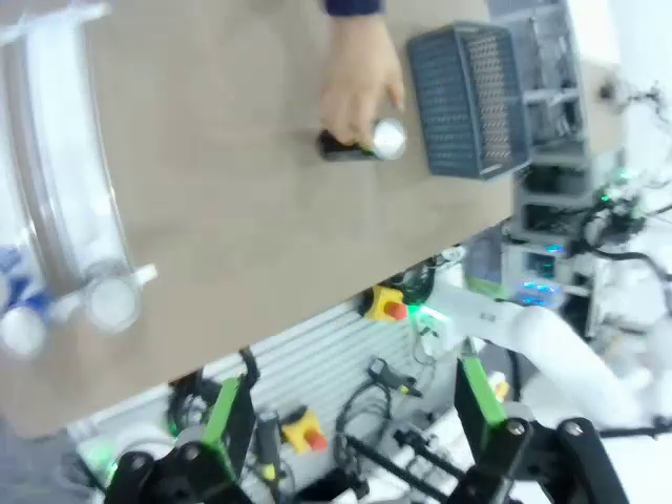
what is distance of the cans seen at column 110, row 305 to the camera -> roughly 30.9 cm
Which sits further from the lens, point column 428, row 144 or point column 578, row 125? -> point column 578, row 125
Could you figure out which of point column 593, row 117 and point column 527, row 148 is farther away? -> point column 593, row 117
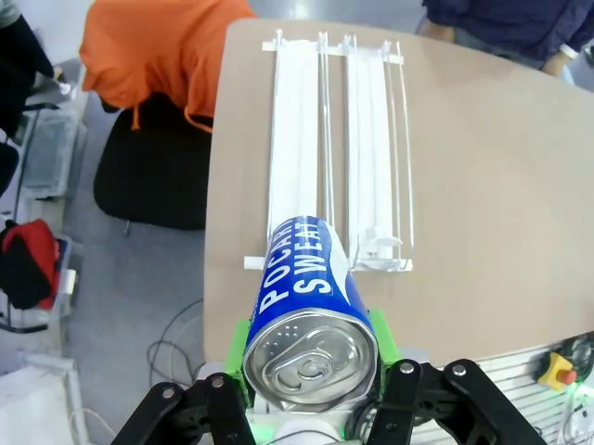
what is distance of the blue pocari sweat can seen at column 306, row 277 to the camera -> roughly 12.9 cm
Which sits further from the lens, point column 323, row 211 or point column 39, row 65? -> point column 39, row 65
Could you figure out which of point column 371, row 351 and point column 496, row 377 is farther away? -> point column 496, row 377
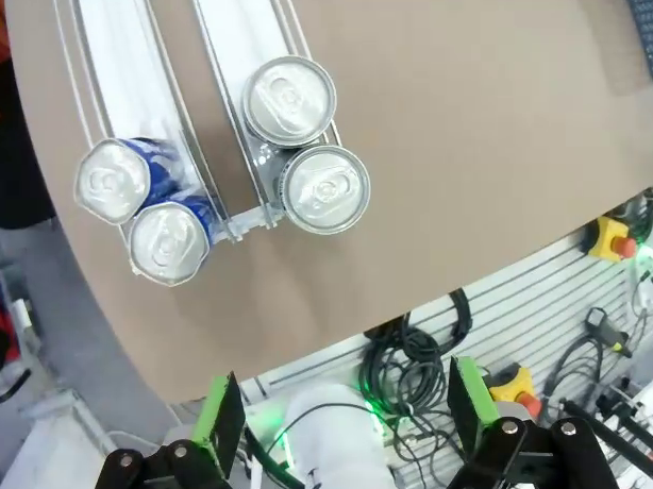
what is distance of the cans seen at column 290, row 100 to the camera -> roughly 21.6 cm
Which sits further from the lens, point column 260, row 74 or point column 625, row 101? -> point column 625, row 101
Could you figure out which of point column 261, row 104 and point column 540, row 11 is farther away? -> point column 540, row 11
